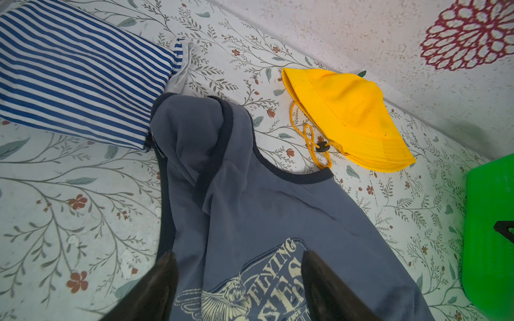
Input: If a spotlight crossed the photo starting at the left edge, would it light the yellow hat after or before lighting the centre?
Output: After.
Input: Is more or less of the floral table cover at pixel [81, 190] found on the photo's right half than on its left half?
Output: Less.
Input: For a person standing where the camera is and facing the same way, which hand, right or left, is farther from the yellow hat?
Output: Left.
